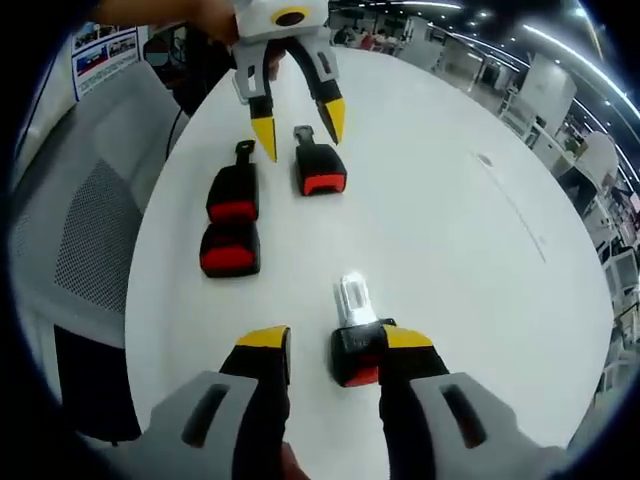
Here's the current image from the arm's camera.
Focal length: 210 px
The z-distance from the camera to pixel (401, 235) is 228 millimeters.
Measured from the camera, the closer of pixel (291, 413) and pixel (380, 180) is pixel (291, 413).
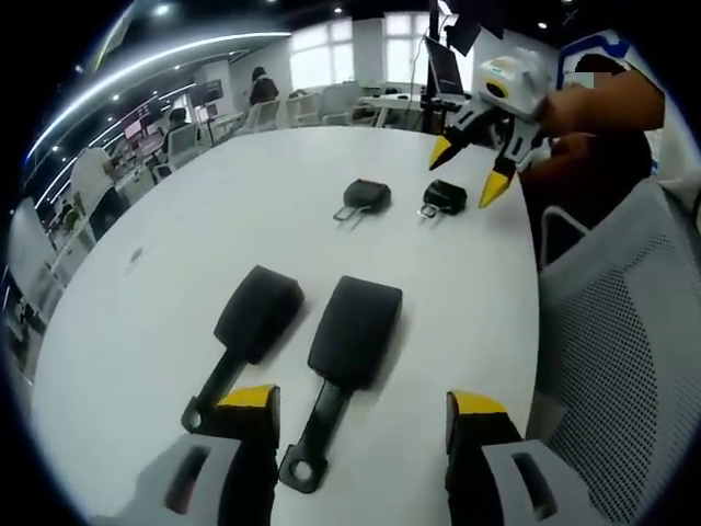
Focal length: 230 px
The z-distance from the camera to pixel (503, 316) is 182 millimeters.
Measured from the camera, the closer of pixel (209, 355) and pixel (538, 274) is pixel (209, 355).
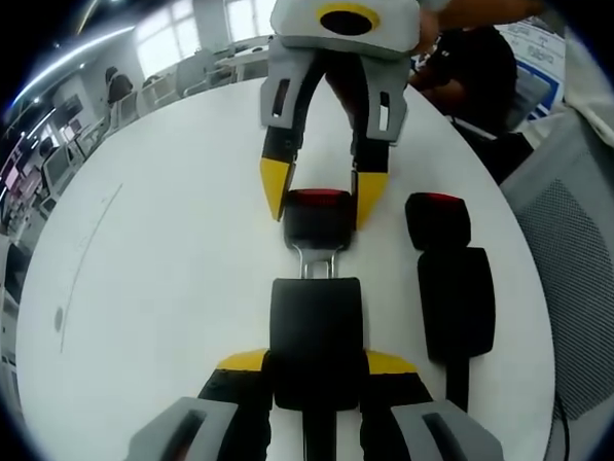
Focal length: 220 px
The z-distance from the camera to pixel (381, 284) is 145 millimeters.
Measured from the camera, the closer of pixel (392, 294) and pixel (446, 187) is pixel (392, 294).
